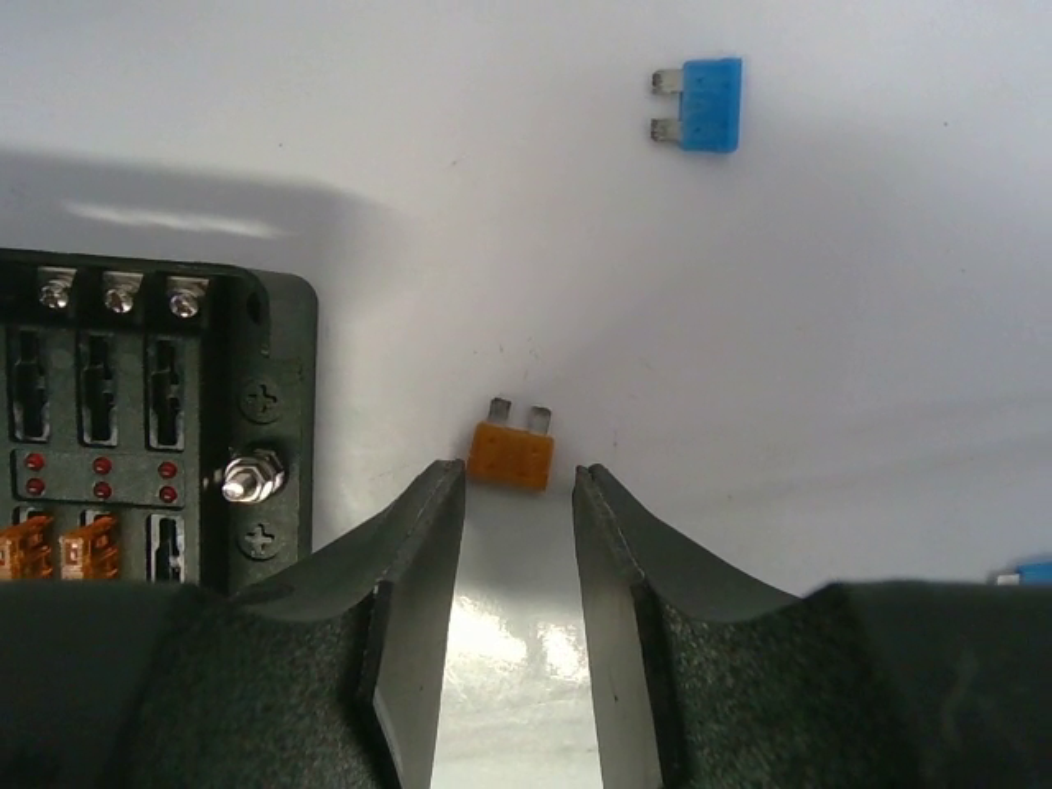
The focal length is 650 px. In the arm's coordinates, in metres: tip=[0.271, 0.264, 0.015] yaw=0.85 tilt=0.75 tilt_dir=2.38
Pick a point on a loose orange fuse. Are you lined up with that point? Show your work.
Loose orange fuse: at (512, 454)
Spot straight below the gripper: (506, 476)
Error right in the image ≈ 0.001 m
Error up in the image ≈ 0.005 m
Image right, in the arm's axes = (cos(yaw), sin(yaw)) = (cos(0.85), sin(0.85)) = (0.660, 0.751)
Image up, in the arm's axes = (-sin(yaw), cos(yaw)) = (-0.751, 0.660)
Move = error right * image right + error up * image up = 0.001 * (0.660, 0.751) + 0.005 * (-0.751, 0.660) = (-0.003, 0.004) m
New position = tip + move = (0.271, 0.264) + (-0.003, 0.004) = (0.268, 0.268) m
Distance to move = sqrt((-0.003)^2 + 0.004^2) = 0.005 m
Lined up (within 0.02 m)? 0.005 < 0.02, so yes
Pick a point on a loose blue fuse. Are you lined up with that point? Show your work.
Loose blue fuse: at (707, 83)
Spot straight below the gripper: (506, 476)
Error right in the image ≈ 0.045 m
Error up in the image ≈ 0.086 m
Image right, in the arm's axes = (cos(yaw), sin(yaw)) = (cos(0.85), sin(0.85)) = (0.660, 0.751)
Image up, in the arm's axes = (-sin(yaw), cos(yaw)) = (-0.751, 0.660)
Move = error right * image right + error up * image up = 0.045 * (0.660, 0.751) + 0.086 * (-0.751, 0.660) = (-0.035, 0.091) m
New position = tip + move = (0.271, 0.264) + (-0.035, 0.091) = (0.236, 0.355) m
Distance to move = sqrt((-0.035)^2 + 0.091^2) = 0.097 m
Lined up (within 0.02 m)? 0.097 >= 0.02, so no
